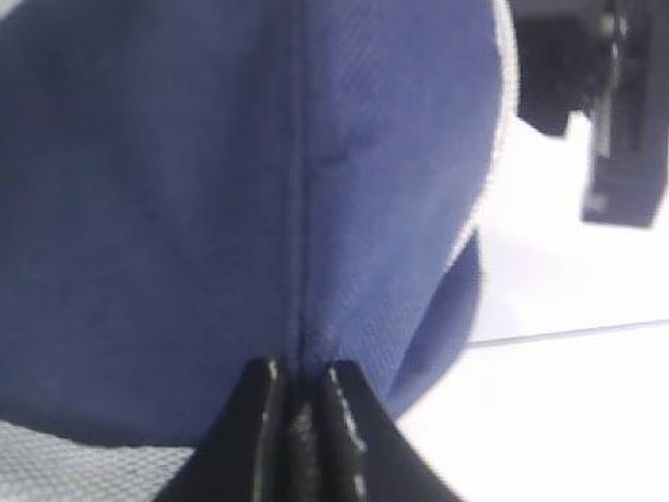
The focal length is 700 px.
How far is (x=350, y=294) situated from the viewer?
10.6 centimetres

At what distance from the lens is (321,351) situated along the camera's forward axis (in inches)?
4.15

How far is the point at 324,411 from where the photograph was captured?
0.333 feet

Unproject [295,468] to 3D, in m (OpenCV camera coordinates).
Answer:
(-0.006, 0.031, 0.103)

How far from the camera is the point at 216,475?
0.082m

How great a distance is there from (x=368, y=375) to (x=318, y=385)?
1.1 cm

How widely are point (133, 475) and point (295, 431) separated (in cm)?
2.8

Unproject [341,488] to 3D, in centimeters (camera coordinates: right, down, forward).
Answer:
(0.1, 2.8, 8.4)

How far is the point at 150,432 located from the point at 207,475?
39 mm

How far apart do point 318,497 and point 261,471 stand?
22 mm

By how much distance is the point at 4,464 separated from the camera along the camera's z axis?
109 mm

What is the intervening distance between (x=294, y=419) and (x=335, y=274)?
0.023 m

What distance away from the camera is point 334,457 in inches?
3.61

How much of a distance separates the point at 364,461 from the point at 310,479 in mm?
19

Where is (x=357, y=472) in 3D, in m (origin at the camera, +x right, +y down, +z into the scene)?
(0.003, 0.026, 0.083)

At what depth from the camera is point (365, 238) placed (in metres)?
0.106

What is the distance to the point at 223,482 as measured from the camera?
8.0cm

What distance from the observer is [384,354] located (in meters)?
0.115
